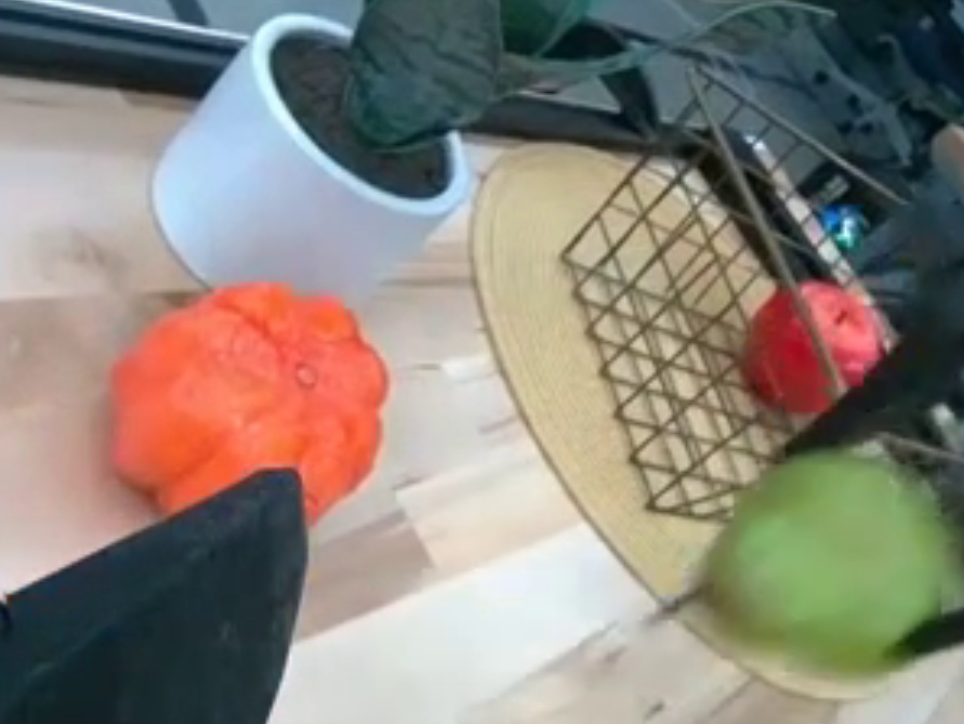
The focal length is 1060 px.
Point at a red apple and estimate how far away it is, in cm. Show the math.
Location: (783, 368)
Opposite edges: (759, 396), (855, 299)
Span in pixels = sqrt((855 - 759)**2 + (396 - 299)**2) = 136 px
Real span ~ 8.3 cm
Distance = focal length * real span / span in pixels = 1060 * 8.3 / 136 = 64.7 cm
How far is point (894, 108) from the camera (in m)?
4.044
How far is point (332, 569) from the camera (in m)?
0.349
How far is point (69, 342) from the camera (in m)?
0.327
